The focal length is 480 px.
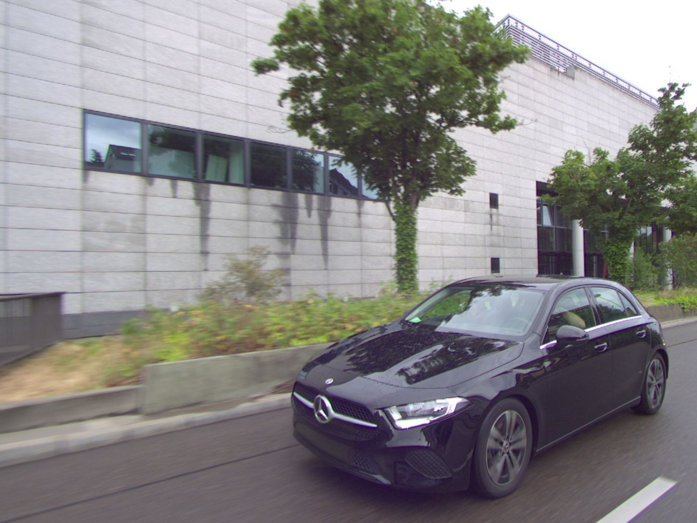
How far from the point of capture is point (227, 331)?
5.51 metres

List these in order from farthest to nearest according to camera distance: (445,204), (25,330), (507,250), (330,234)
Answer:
(507,250)
(445,204)
(330,234)
(25,330)

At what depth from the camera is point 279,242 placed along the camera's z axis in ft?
52.1

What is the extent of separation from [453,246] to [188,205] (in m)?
11.5

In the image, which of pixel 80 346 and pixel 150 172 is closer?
pixel 80 346

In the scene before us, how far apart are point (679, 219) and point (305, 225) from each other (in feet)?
79.7

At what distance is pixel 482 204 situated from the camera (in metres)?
22.2

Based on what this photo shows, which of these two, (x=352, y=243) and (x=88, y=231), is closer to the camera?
(x=88, y=231)

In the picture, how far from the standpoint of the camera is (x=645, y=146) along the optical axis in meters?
19.3

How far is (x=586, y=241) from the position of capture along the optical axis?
1139 inches

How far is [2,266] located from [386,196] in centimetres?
938

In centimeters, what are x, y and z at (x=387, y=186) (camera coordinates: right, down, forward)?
(107, -197, 1291)

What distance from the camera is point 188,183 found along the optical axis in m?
14.2

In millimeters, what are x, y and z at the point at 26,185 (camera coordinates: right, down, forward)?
(-7691, -1766, 11965)

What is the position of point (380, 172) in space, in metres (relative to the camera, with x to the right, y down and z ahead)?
(0.85, -2.24, 12.49)

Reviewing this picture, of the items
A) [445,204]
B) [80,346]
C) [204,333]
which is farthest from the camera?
[445,204]

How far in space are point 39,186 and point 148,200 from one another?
8.06ft

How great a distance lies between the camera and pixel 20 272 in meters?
11.9

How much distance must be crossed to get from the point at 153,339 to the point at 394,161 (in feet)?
25.9

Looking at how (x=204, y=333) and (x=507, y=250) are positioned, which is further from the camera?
(x=507, y=250)

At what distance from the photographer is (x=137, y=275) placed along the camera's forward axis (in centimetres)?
1333

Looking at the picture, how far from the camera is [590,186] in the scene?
61.4ft

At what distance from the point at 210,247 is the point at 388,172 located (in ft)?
19.2
